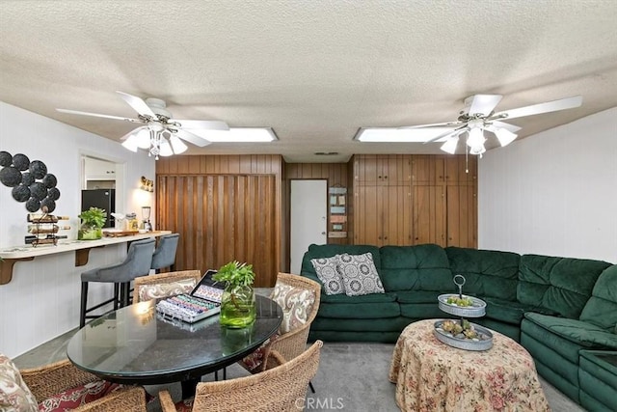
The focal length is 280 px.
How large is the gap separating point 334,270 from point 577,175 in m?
2.89

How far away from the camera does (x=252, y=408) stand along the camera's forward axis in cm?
90

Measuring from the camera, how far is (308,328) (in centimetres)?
187

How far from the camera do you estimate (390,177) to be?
15.9ft

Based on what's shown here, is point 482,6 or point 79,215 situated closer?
point 482,6

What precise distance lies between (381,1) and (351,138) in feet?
8.15

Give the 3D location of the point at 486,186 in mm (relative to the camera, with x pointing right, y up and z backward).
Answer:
(2959, 321, -4586)

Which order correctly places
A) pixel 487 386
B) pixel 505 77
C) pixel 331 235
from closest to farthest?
pixel 487 386, pixel 505 77, pixel 331 235

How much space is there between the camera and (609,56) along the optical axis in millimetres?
1764

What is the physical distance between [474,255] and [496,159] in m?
1.82

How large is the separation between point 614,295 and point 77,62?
14.4 ft

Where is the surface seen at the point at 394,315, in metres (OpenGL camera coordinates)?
(0.90, -1.14, -2.88)

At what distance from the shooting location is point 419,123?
10.2ft

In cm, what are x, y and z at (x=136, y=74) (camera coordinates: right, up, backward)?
(-123, 94, -198)

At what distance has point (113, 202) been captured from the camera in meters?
3.98

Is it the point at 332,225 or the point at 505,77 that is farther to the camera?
the point at 332,225

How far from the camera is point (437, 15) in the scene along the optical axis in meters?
1.40

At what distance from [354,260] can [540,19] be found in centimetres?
260

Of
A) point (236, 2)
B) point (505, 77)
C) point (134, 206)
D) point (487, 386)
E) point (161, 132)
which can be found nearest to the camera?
point (236, 2)

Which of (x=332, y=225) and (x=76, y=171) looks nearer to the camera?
(x=76, y=171)

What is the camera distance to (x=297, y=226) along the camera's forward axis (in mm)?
5824

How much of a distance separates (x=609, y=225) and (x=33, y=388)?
4590 millimetres

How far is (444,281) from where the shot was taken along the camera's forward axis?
131 inches
